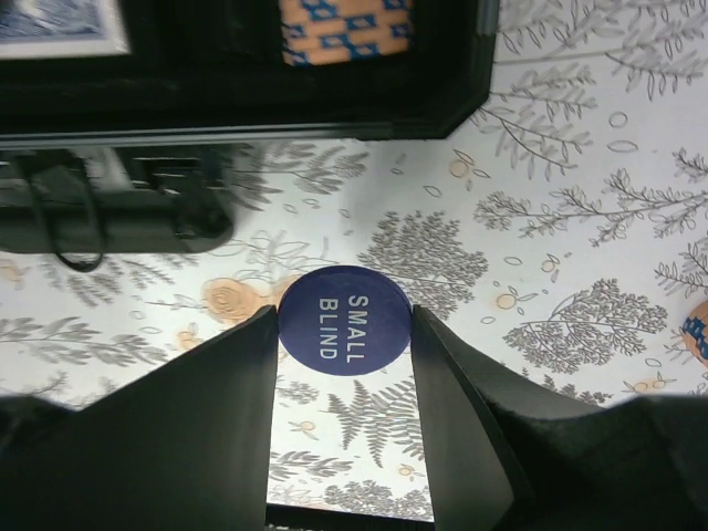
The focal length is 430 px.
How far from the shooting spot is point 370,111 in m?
0.127

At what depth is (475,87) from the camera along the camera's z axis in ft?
0.389

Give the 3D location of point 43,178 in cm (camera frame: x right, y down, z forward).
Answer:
(-12.3, -3.5, 17.1)

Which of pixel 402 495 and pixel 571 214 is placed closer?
pixel 571 214

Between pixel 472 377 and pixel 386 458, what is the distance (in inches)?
8.60

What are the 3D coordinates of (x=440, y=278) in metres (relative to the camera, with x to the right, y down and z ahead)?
(0.043, 0.005, 0.208)

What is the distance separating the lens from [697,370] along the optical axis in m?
0.223

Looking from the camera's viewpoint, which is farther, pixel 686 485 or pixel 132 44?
pixel 132 44

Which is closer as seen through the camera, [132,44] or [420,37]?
[420,37]

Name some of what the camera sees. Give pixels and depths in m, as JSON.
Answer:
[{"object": "blue button", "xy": [344, 328], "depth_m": 0.149}]

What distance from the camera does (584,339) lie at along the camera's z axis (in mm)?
219

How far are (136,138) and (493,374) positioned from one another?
0.122m

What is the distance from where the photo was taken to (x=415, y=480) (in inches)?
11.33

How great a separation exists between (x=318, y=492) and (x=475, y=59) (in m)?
0.292

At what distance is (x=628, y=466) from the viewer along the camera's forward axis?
0.127 feet

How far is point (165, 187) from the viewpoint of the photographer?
155 mm

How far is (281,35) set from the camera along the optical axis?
0.440 ft

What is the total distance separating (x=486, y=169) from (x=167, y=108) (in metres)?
0.123
